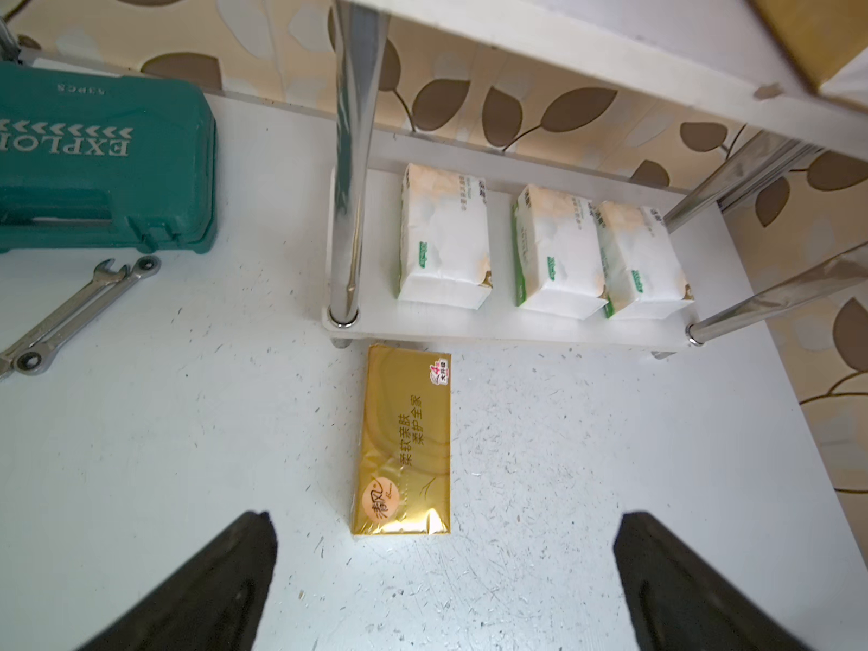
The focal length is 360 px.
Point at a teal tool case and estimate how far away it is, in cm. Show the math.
Position in the image: (70, 161)
Edges: (72, 72), (72, 247)
Size in the image = 247 − 72 = 175 px
Actual size ≈ 18.1 cm
Distance from the camera = focal length × actual size / size in the image = 360 × 18.1 / 175 = 37.2 cm
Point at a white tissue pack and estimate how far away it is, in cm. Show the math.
Position in the image: (446, 269)
Edges: (444, 304), (449, 171)
Size in the image = √((449 − 444)² + (304 − 171)²) = 133 px
Actual size ≈ 13.3 cm
Distance from the camera = focal length × actual size / size in the image = 360 × 13.3 / 133 = 36.0 cm
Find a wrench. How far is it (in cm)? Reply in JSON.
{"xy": [59, 315], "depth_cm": 34.1}
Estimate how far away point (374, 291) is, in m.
0.378
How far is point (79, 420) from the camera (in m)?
0.320
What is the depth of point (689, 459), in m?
0.493
